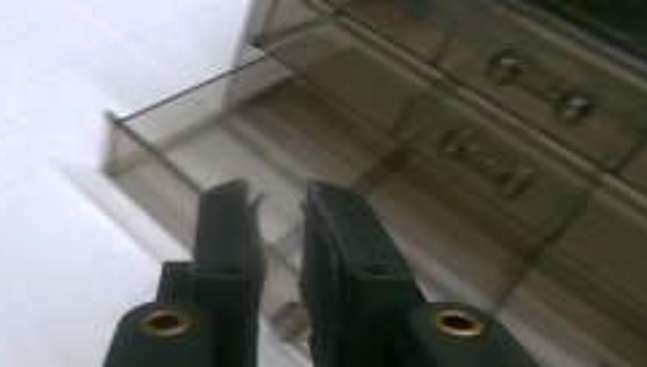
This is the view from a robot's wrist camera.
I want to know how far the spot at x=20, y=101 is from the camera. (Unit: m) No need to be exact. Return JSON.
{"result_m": 0.24}
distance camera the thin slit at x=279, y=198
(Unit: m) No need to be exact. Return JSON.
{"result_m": 0.25}
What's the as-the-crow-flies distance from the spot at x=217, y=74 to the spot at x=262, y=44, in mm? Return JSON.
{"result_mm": 54}
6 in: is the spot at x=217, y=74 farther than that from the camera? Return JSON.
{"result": true}
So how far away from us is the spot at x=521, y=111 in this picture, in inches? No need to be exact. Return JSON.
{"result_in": 9}
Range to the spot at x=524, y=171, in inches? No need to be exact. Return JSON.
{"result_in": 9}
